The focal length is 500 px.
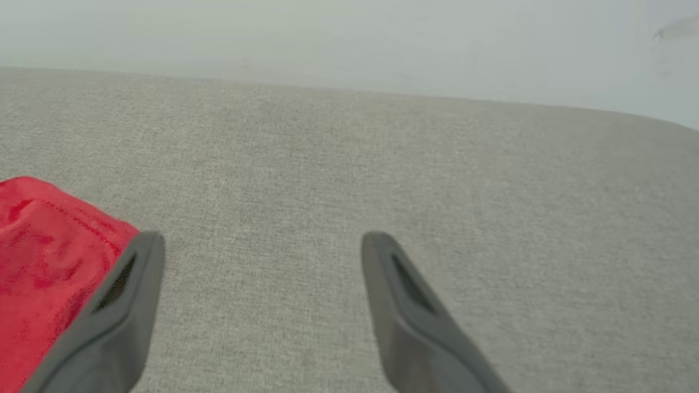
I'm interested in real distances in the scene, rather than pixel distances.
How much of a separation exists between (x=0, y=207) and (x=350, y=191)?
7.71 inches

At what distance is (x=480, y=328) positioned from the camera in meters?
0.248

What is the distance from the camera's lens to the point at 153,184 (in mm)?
294

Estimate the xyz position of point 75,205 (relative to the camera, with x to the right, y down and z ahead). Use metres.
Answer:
(-0.130, 0.003, 0.216)

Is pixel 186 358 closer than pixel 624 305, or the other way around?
pixel 186 358

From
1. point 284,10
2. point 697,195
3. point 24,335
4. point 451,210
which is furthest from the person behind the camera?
point 284,10

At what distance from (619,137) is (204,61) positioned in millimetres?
451

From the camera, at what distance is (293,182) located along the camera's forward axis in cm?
31.4

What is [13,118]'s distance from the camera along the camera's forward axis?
1.114ft

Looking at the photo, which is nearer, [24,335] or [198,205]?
[24,335]

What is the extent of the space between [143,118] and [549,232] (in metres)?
0.288

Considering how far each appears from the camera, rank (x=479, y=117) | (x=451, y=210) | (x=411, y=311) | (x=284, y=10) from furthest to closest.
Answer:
(x=284, y=10)
(x=479, y=117)
(x=451, y=210)
(x=411, y=311)

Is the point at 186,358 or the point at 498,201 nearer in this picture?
the point at 186,358

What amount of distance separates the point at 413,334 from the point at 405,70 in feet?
1.887

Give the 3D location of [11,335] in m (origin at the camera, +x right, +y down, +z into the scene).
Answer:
(-0.144, 0.059, 0.186)

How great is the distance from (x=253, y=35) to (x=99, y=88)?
23.9 cm

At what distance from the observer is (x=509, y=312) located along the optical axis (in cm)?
26.0

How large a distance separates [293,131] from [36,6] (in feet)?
1.446

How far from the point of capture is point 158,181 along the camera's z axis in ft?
0.977

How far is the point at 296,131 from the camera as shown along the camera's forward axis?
0.370m

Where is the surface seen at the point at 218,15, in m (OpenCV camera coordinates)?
(-0.156, -0.217, 0.579)

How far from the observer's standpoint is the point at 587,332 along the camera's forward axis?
259 millimetres

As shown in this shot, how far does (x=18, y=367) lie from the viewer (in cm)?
18.0
